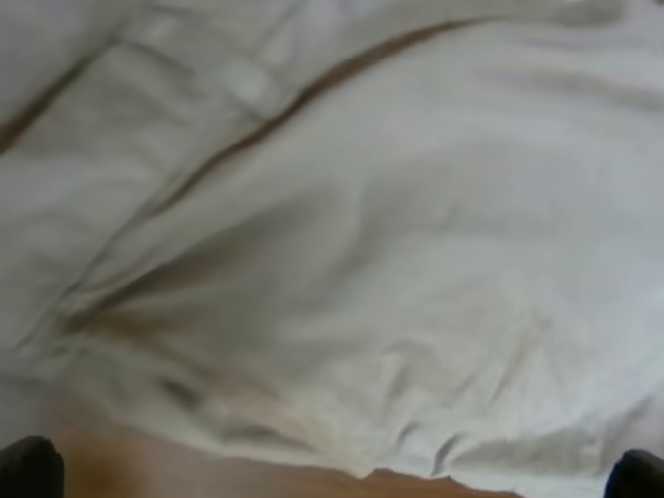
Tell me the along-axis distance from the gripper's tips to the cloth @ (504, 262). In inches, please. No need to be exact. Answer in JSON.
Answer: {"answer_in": 6}
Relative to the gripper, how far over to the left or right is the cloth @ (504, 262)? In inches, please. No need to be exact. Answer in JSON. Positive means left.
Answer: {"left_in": -3}
